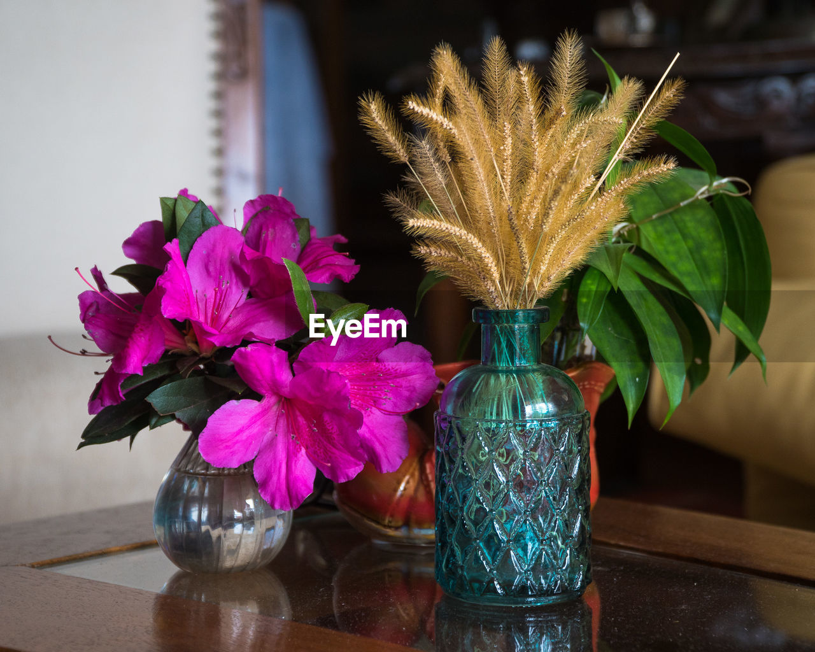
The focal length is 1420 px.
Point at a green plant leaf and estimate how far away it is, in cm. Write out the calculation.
Pixel: (745, 267)
Endpoints: (738, 198), (745, 358)
Size in pixels = √((745 - 738)² + (358 - 198)²) = 160 px
True size ≈ 9.0 cm
Distance = focal length × true size / size in pixels = 1420 × 9.0 / 160 = 79.9 cm
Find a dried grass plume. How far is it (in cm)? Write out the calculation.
Pixel: (516, 169)
Endpoints: (391, 209), (677, 101)
Size in pixels = √((677 - 391)² + (209 - 101)²) = 306 px
True size ≈ 14.5 cm
Distance = focal length × true size / size in pixels = 1420 × 14.5 / 306 = 67.3 cm
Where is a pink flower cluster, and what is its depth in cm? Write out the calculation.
Pixel: (250, 325)
Endpoints: (123, 249), (407, 453)
Size in pixels = √((407 - 123)² + (453 - 249)²) = 350 px
True size ≈ 16.9 cm
Distance = focal length × true size / size in pixels = 1420 × 16.9 / 350 = 68.6 cm
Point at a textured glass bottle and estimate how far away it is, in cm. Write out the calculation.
Pixel: (514, 472)
Endpoints: (509, 311), (514, 604)
Size in pixels = √((514 - 509)² + (604 - 311)²) = 293 px
True size ≈ 13.9 cm
Distance = focal length × true size / size in pixels = 1420 × 13.9 / 293 = 67.4 cm
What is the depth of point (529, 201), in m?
0.663
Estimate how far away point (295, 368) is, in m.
0.672
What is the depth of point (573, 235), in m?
0.669
